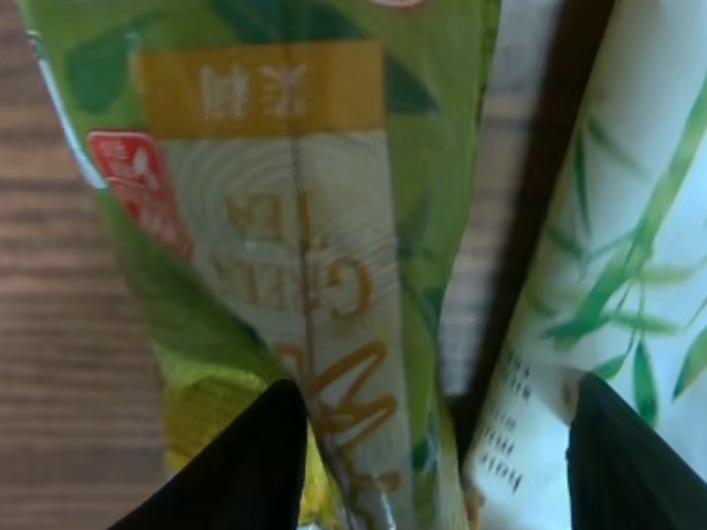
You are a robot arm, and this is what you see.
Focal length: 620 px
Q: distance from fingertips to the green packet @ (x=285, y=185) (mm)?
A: The green packet @ (x=285, y=185) is 44 mm away.
